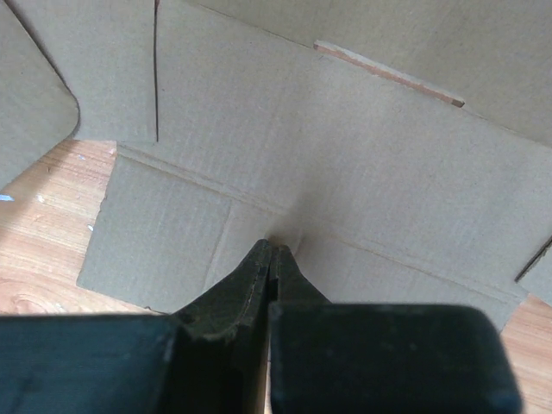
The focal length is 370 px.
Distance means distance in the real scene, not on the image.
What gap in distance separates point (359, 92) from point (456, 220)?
0.064 metres

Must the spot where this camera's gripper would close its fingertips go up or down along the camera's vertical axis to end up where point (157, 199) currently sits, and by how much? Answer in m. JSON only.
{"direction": "up", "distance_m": 0.020}

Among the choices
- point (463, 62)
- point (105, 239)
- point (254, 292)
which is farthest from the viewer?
point (105, 239)

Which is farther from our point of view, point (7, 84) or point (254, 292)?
point (7, 84)

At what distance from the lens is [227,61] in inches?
5.43

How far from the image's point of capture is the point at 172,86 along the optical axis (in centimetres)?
14.1

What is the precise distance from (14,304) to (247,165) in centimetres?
11.8

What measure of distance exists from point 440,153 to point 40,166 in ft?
0.521

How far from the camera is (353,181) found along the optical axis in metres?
0.145

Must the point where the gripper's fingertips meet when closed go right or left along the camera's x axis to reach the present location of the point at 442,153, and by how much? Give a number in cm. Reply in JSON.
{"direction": "right", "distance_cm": 6.6}

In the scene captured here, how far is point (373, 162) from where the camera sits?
0.469 feet

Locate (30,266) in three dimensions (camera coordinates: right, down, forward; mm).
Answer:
(-103, 25, 158)

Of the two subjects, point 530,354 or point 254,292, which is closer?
point 254,292

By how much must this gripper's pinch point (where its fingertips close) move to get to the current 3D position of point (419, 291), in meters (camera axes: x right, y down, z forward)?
(0.061, 0.018, 0.002)

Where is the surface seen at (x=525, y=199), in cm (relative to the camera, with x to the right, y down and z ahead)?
(9.9, -0.3, 14.3)

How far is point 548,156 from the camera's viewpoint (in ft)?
0.459

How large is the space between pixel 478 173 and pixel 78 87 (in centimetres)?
15.8

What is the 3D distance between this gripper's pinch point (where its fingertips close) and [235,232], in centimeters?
1.7

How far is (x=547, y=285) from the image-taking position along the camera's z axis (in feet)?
0.486

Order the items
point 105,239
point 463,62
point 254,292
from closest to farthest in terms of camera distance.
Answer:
point 254,292 → point 463,62 → point 105,239

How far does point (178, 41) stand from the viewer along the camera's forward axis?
137 millimetres

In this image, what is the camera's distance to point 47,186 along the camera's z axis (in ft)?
0.499

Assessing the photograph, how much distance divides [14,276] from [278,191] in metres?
0.118

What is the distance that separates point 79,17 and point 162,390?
146mm

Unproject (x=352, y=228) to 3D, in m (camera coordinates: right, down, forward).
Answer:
(0.031, 0.008, 0.148)

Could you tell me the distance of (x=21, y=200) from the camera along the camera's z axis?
0.153 meters
